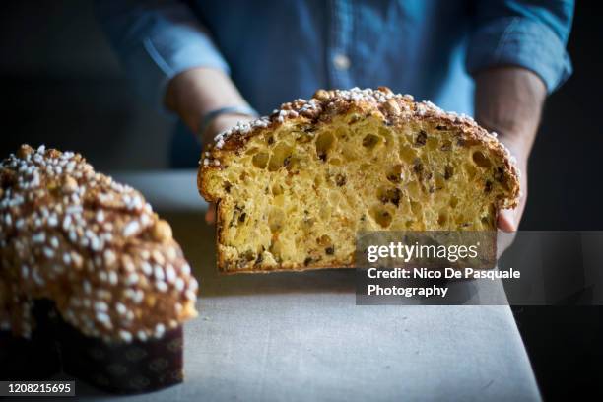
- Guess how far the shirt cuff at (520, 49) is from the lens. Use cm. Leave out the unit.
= 118.2
